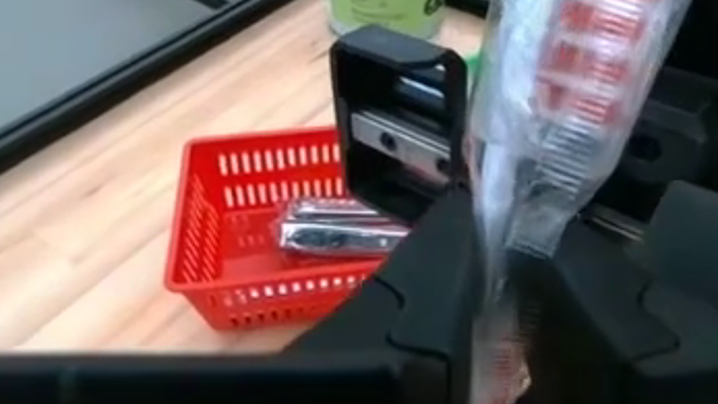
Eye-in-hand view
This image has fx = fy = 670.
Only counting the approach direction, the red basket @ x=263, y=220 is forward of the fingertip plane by 0.278 m.
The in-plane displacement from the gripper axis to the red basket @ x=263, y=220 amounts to 0.119 m left and 0.154 m down.
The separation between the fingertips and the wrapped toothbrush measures 0.034 m.
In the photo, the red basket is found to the left of the gripper.
